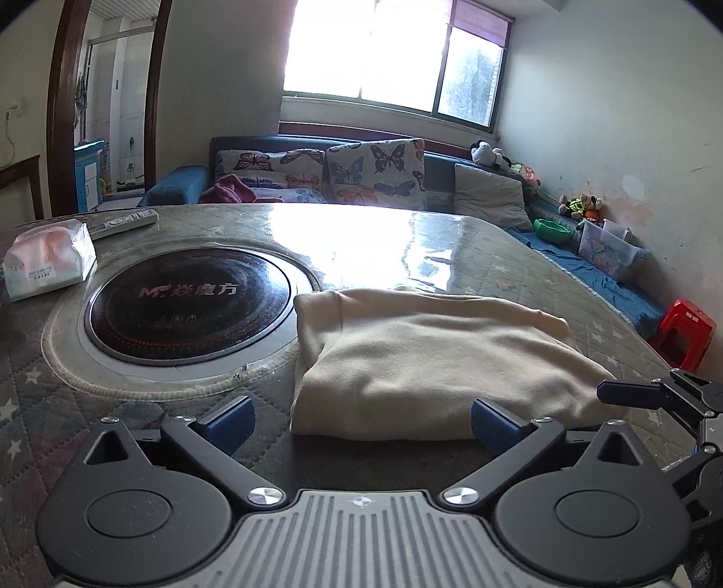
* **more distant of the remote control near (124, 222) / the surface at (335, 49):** the surface at (335, 49)
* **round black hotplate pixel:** (190, 308)
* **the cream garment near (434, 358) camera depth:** 9.9 inches
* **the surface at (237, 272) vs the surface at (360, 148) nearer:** the surface at (237, 272)
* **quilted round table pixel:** (520, 272)
